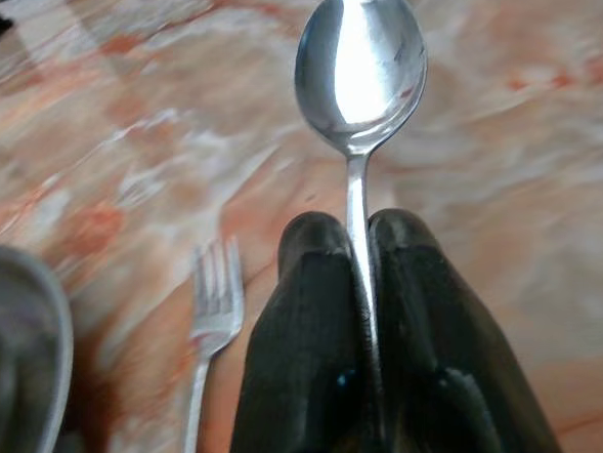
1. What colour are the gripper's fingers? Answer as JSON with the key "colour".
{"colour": "black"}
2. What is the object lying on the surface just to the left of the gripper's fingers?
It is a metal fork.
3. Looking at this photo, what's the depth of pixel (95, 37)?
Looks like 44.3 cm.
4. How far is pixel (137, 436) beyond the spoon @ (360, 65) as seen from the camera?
That's about 3.5 cm.
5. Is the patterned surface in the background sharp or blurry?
The patterned surface in the background is blurry.
